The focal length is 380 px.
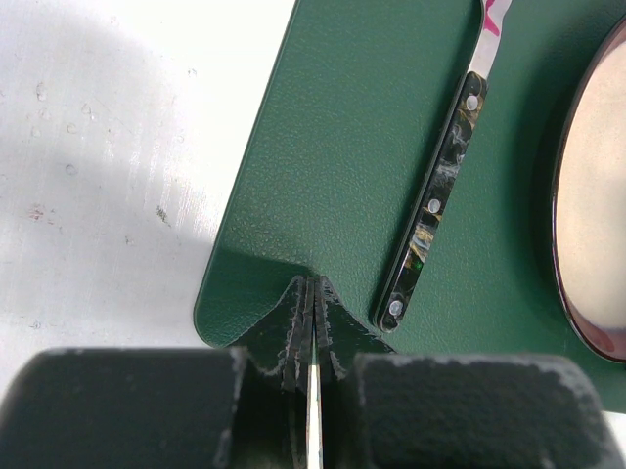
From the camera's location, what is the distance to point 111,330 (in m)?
0.125

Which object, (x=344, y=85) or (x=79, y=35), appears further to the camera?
(x=344, y=85)

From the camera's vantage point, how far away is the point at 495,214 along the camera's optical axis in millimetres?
189

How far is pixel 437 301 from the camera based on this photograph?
181 mm

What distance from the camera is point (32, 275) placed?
0.374ft

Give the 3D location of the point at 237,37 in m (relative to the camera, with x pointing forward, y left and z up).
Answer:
(0.129, 0.026, 0.068)

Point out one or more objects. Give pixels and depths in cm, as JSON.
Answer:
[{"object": "fork handle", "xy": [437, 199], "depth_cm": 16.0}]

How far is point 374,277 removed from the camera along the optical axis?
16.5 centimetres

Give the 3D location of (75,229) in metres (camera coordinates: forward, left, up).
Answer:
(0.117, 0.073, 0.003)

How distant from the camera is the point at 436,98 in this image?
166mm

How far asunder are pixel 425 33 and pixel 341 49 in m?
0.042

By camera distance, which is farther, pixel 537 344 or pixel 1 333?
pixel 537 344

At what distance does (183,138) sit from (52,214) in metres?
0.046

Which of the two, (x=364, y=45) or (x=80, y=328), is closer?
(x=80, y=328)

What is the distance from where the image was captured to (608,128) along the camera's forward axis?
0.205 meters

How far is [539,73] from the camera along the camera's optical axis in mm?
188

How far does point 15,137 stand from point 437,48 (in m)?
0.157

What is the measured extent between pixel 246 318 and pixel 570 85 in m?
0.200
